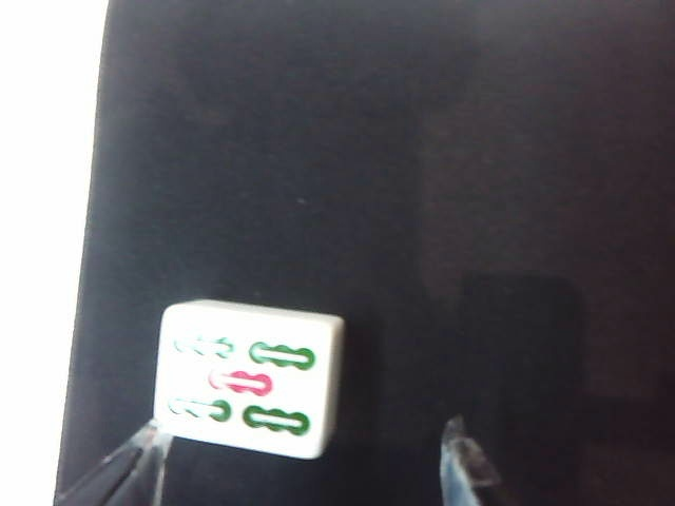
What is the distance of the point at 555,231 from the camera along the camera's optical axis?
0.431 feet

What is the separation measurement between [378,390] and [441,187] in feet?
0.202

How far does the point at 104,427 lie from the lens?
6.14 inches

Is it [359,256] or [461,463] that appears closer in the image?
[461,463]

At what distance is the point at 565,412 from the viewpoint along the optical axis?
13.1 centimetres

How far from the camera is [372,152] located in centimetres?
14.0

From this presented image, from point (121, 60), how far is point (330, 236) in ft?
0.294

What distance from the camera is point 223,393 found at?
12.4cm

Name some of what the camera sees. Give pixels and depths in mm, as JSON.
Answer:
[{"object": "lone bamboo tile", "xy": [251, 378], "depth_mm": 123}]

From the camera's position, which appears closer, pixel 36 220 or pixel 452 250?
pixel 452 250

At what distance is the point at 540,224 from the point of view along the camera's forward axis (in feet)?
0.433

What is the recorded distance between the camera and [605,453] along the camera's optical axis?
0.129m

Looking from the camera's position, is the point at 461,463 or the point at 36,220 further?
the point at 36,220

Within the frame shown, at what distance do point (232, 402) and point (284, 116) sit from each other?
3.29 inches

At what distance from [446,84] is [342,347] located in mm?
81

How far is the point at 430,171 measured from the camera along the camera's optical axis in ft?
0.450

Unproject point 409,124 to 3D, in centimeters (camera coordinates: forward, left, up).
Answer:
(13.8, -1.8, 3.7)

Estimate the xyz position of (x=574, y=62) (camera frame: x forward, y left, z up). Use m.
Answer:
(0.131, -0.062, 0.052)
